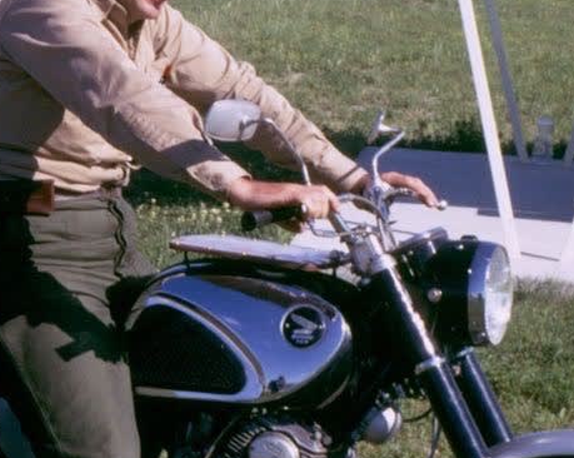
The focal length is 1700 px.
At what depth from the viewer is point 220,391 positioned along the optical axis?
3.48 meters

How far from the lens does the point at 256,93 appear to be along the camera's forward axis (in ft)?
13.6

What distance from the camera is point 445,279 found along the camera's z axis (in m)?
3.43

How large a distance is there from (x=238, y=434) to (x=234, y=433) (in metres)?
0.01

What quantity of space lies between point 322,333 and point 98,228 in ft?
2.13

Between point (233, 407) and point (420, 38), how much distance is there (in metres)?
13.8

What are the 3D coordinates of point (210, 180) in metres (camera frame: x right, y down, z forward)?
(-0.15, -0.09, 3.27)

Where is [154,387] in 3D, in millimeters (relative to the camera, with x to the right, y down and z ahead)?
(-281, 335, 3581)

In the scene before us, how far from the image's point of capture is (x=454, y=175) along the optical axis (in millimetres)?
10294

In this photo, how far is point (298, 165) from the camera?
3496mm

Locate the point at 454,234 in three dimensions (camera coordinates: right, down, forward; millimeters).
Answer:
(816, 29, 8361)

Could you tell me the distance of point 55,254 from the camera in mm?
3741

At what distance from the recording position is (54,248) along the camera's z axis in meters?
3.74

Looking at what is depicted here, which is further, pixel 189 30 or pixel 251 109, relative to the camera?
pixel 189 30

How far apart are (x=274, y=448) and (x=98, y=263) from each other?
65 cm

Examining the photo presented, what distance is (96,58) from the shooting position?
3.43m

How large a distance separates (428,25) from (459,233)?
1020 centimetres

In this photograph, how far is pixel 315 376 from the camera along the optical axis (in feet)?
11.2

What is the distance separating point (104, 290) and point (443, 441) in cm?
247
